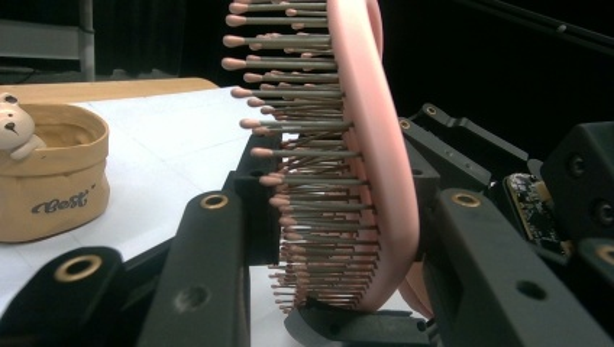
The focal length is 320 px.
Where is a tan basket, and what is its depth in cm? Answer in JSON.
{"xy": [51, 180], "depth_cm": 20.8}
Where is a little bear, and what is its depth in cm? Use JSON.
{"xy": [16, 126], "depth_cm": 17.7}
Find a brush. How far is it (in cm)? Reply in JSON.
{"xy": [369, 165], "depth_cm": 7.4}
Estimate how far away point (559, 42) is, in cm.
84.0
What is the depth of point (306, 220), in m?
0.090
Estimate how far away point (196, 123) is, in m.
0.450
